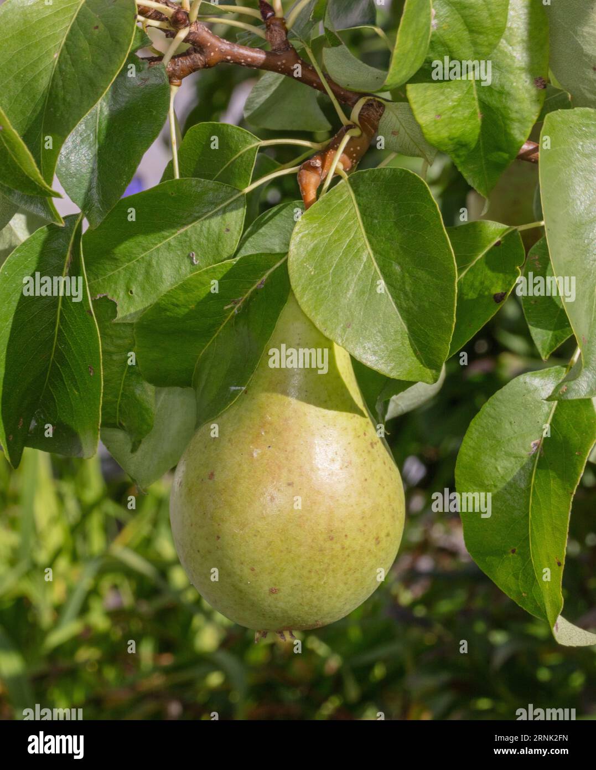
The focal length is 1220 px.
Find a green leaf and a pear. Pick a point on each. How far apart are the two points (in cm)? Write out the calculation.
Green leaf: at (378, 272), depth ≈ 35.0 cm
Pear: at (290, 493), depth ≈ 37.3 cm
Gap in the image plane ≈ 7.0 cm
Depth gap = 37.3 - 35.0 = 2.3 cm
Total distance = sqrt(gap in the image plane^2 + depth gap^2) = sqrt(7.0^2 + 2.3^2) = 7.4 cm
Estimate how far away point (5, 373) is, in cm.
37.2
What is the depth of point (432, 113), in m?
0.357
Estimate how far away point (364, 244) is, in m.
0.356
